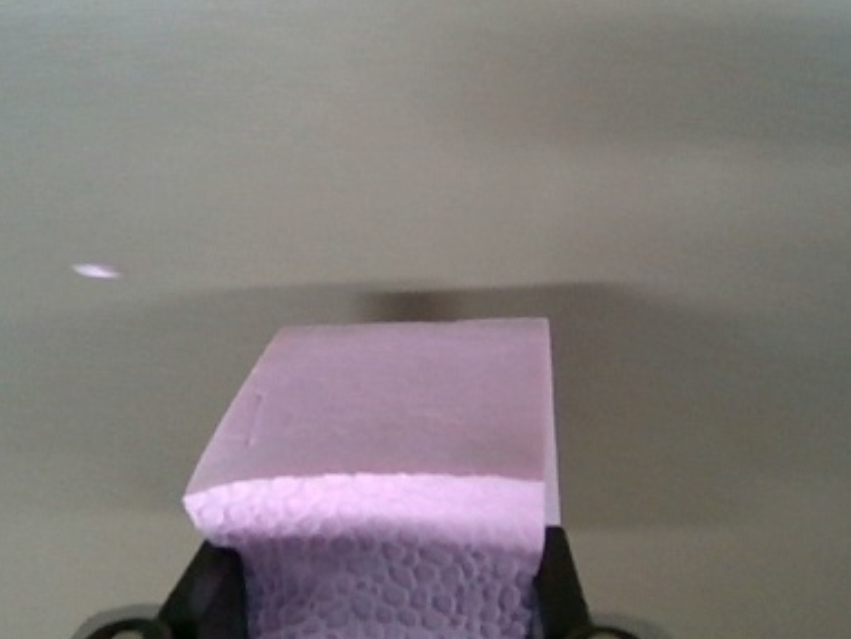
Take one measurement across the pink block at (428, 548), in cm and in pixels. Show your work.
True size ≈ 4.9 cm
Edges: (235, 548), (541, 548)
Apparent size = 541 − 235 = 306 px
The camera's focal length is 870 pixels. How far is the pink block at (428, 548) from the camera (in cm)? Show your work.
Depth = focal length × true size ÷ apparent size = 870 × 4.9 ÷ 306 = 13.9 cm
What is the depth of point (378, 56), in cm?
21.0
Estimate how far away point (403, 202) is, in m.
0.22
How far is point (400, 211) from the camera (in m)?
0.22
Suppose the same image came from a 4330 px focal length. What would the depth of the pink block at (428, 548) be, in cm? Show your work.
Depth = focal length × true size ÷ apparent size = 4330 × 4.9 ÷ 306 = 69.3 cm
